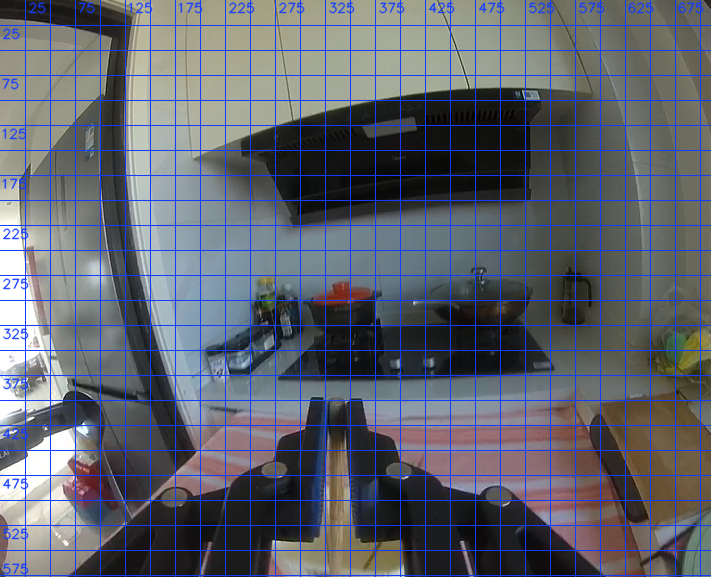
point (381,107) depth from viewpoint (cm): 78.0
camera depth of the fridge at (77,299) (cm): 89.0
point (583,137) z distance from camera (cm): 76.1
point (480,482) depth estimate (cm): 45.5
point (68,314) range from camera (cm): 93.5
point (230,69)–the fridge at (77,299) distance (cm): 100.1
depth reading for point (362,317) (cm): 98.4
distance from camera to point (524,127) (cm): 82.4
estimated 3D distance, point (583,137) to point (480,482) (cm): 101.9
